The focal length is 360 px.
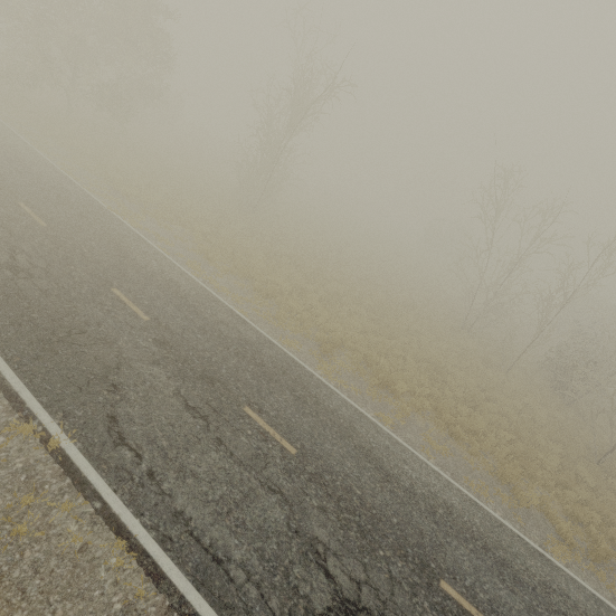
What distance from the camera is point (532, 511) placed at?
1193cm

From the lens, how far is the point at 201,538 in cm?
670

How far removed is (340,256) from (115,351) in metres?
21.3

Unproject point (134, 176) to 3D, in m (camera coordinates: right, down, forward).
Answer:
(-10.41, -8.00, 21.48)

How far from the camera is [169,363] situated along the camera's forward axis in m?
9.85

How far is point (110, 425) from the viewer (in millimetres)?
7719

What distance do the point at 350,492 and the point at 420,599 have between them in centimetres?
236

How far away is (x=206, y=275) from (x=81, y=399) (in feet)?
27.4

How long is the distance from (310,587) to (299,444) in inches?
123

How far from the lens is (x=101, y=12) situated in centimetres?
2514

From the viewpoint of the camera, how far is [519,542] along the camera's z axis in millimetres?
10157

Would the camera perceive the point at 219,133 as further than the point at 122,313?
Yes

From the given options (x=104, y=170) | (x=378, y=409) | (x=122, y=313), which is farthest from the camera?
(x=104, y=170)

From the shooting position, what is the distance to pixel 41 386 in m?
7.82

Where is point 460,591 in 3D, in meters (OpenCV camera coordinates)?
(3.29, 6.09, 7.95)

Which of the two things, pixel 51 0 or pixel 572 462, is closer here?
pixel 572 462

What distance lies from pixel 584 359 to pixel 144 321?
79.1 feet

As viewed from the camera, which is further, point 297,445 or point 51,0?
point 51,0

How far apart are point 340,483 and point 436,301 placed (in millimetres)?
22698

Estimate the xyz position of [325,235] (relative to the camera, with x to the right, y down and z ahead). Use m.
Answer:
(1.66, -6.63, 31.93)

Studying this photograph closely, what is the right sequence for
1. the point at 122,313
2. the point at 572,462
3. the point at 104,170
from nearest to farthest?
the point at 122,313
the point at 572,462
the point at 104,170

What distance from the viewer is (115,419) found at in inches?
310

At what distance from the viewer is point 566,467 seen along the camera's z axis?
15390 millimetres
